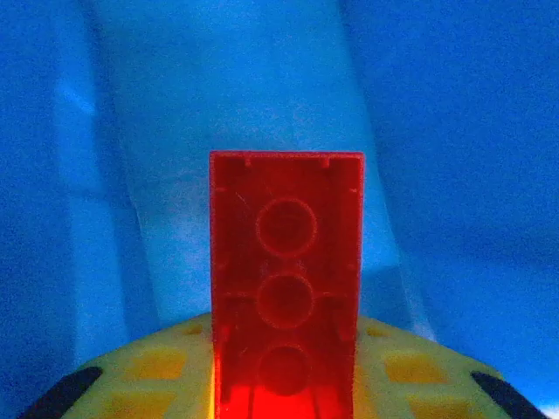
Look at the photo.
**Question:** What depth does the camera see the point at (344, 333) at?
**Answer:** 7.3 centimetres

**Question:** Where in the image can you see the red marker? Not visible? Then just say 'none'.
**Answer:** none

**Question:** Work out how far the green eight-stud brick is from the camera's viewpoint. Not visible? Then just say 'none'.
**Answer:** none

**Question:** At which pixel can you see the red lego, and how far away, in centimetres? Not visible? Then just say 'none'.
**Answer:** (286, 263), 7.7 centimetres

